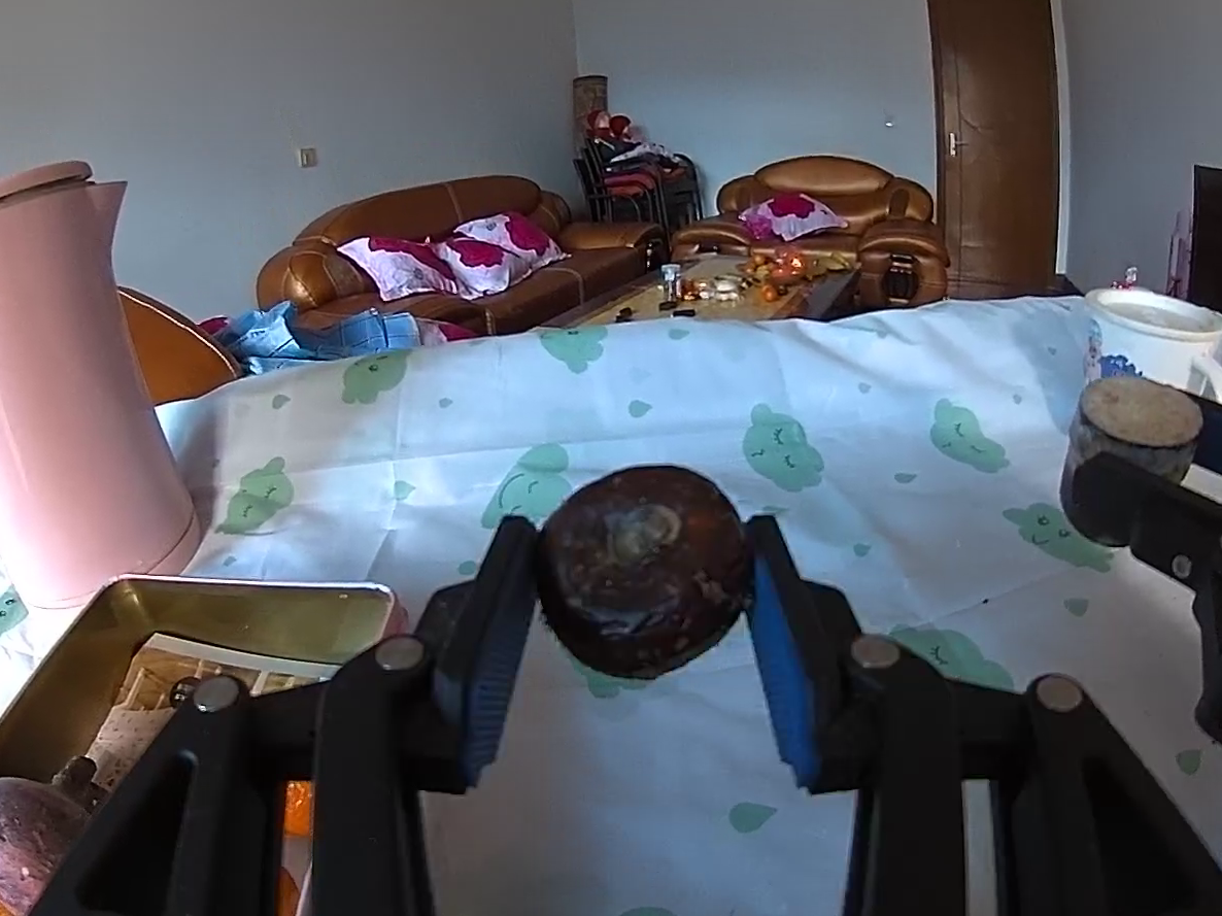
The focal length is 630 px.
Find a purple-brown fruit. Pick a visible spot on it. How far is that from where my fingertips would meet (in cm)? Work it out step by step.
Where the fingertips would meet: pixel (636, 538), depth ~ 13.1 cm
Purple-brown fruit: pixel (646, 569), depth ~ 9.9 cm
Forward = object depth - fingertip depth = 9.9 - 13.1 = -3.2 cm
Right of the fingertips ~ 0.2 cm
Down from the fingertips ~ -0.3 cm
Distance = sqrt(forward**2 + right**2 + down**2) = sqrt((-3.2)**2 + 0.2**2 + (-0.3)**2) = 3.2 cm
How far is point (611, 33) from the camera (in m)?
4.221
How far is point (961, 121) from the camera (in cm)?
354.3
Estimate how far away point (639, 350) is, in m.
0.394
